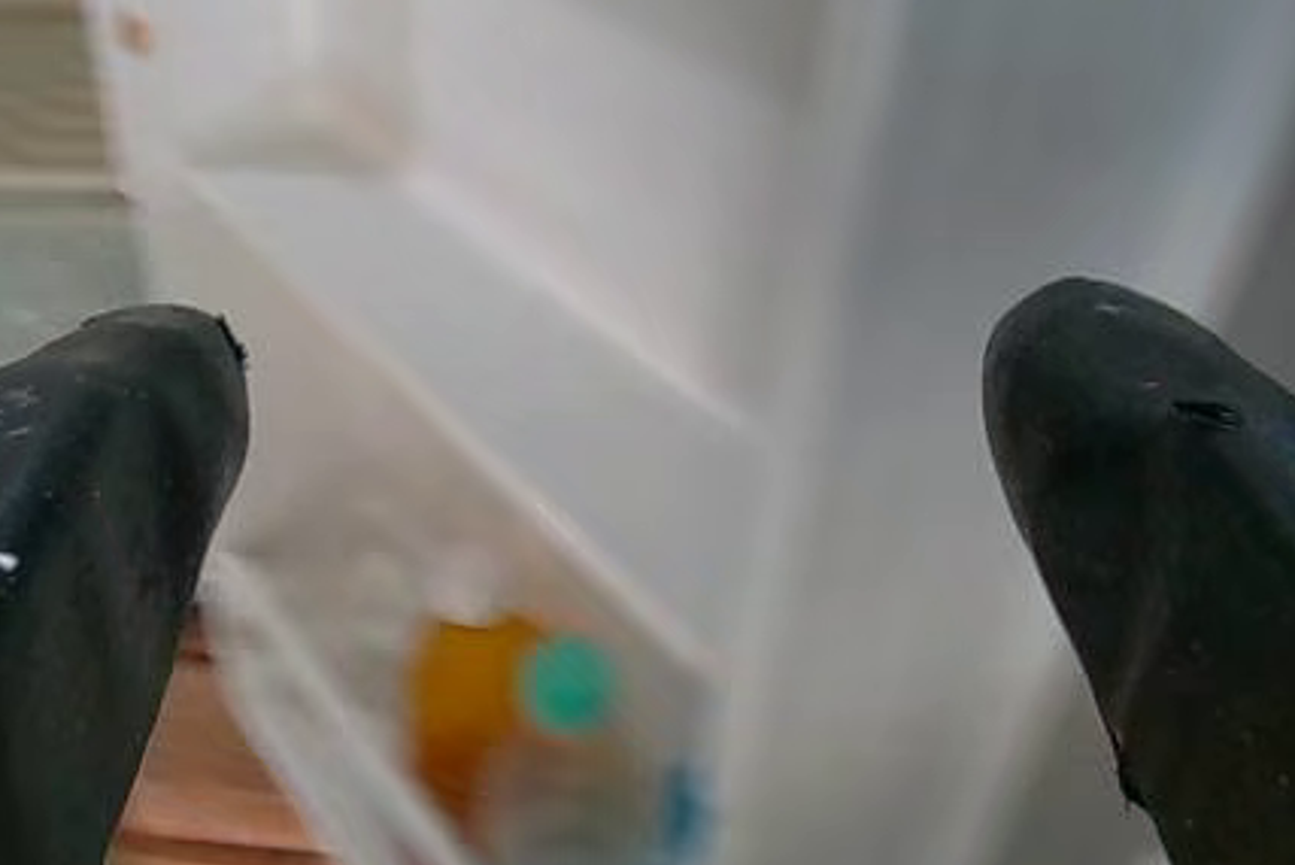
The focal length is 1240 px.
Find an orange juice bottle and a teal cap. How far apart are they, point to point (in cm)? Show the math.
Orange juice bottle: pixel (471, 644), depth ≈ 50.5 cm
Teal cap: pixel (568, 675), depth ≈ 44.0 cm
Offset across the image ≈ 3.9 cm
Depth offset = 50.5 − 44.0 = 6.5 cm
Total distance = √(offset across the image² + depth offset²) = √(3.9² + 6.5²) = 7.6 cm
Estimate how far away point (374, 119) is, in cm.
49.2
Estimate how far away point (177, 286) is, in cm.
54.2
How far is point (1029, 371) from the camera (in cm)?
9.5
